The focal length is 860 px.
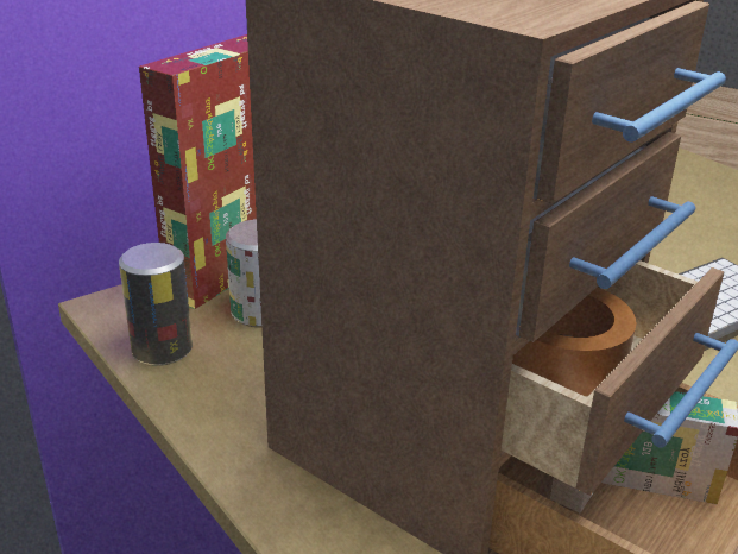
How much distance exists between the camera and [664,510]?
2.490 feet

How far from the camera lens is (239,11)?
1292mm

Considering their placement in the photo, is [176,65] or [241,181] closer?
[176,65]

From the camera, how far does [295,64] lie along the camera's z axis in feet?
2.049

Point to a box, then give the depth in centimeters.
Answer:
[201, 156], 98.5 centimeters

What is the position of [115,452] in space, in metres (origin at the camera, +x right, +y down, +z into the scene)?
(-0.434, 0.301, 1.511)

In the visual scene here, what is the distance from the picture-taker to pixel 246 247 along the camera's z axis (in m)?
0.972

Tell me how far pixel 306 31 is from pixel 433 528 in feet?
1.368

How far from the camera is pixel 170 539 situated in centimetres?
168.0

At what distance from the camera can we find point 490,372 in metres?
0.617

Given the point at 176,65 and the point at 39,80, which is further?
the point at 39,80

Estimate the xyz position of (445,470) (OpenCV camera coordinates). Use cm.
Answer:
(6.1, 15.5, 69.1)

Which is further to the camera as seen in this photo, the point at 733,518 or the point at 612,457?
the point at 733,518

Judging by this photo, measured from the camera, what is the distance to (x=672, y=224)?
658mm

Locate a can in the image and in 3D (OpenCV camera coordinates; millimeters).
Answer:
(156, 303), at (-222, 28, 916)

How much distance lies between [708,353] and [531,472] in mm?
331

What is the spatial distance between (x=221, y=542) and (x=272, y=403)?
106.6 cm

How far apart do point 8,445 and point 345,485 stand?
1.674 m

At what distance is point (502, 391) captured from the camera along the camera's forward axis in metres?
0.620
